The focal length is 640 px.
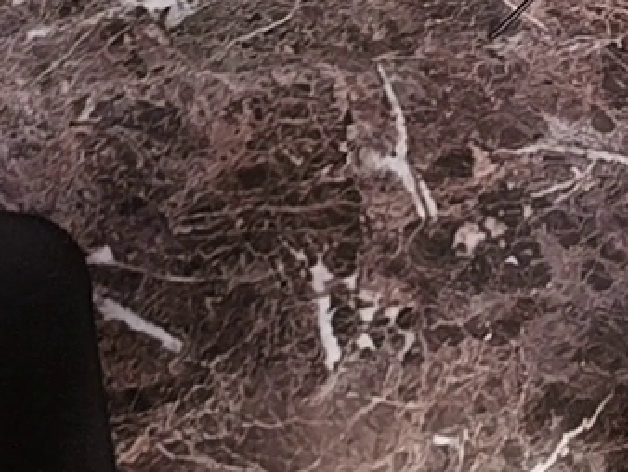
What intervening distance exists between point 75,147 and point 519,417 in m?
0.201

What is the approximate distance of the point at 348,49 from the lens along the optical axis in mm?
266

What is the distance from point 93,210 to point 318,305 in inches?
3.45

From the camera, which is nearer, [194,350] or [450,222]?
[194,350]

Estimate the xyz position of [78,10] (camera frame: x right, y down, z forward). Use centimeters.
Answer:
(-9.6, -8.9, 23.4)

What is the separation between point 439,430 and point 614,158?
166mm

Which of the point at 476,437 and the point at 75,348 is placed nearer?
the point at 75,348

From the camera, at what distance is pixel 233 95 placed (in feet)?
0.801

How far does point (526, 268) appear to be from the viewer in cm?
26.3

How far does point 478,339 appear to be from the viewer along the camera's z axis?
0.247 meters

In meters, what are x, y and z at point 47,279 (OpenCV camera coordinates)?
(-0.078, 0.014, 0.177)

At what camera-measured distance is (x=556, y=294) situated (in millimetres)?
264

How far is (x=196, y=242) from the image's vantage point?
0.737 feet

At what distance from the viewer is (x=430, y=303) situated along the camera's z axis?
0.245 meters

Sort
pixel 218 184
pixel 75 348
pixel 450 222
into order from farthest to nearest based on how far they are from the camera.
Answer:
pixel 450 222
pixel 218 184
pixel 75 348

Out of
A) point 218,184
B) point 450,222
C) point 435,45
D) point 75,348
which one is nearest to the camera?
point 75,348

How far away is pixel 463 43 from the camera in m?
0.287

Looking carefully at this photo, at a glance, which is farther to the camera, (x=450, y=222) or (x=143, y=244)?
(x=450, y=222)

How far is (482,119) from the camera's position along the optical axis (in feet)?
0.909

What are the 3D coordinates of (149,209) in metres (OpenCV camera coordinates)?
(-0.059, -0.009, 0.223)

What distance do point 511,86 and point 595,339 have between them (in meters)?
0.124

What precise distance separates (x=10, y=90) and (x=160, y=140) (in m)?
0.062

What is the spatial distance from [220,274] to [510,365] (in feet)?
0.398
